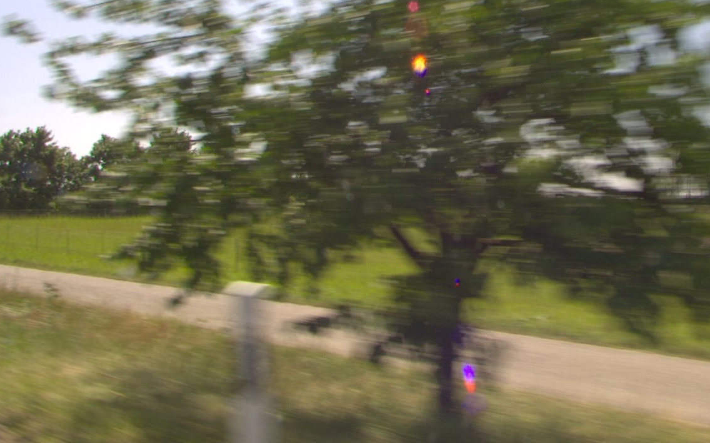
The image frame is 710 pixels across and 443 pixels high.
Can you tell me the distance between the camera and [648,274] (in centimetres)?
381

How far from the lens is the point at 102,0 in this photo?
483cm

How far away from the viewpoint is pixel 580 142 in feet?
18.4

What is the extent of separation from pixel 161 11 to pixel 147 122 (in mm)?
1003

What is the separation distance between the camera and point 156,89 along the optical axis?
5.61 m

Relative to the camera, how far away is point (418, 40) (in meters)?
4.02

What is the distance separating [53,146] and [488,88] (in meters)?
60.1

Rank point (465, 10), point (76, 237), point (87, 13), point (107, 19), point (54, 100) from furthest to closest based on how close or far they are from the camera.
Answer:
point (76, 237), point (54, 100), point (107, 19), point (87, 13), point (465, 10)

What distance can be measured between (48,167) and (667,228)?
2362 inches

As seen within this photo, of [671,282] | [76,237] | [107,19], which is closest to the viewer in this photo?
[671,282]

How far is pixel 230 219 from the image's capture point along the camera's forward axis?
6187 millimetres

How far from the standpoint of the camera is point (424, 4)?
3.65 meters

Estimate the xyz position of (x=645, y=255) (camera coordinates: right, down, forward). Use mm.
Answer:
(1963, 230, 3957)

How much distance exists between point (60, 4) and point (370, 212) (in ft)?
7.95

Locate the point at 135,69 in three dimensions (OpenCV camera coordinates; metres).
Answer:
(-1.65, -1.13, 4.89)

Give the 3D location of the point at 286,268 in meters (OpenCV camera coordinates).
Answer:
(-0.67, 0.45, 6.37)

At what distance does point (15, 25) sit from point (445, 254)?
3.29 m

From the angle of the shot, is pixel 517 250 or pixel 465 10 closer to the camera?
pixel 465 10

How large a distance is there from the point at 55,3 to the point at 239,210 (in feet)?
6.33

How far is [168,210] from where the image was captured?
17.3 ft

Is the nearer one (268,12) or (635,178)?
(635,178)

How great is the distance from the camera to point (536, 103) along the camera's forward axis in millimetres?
3505

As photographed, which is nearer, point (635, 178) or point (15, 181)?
point (635, 178)
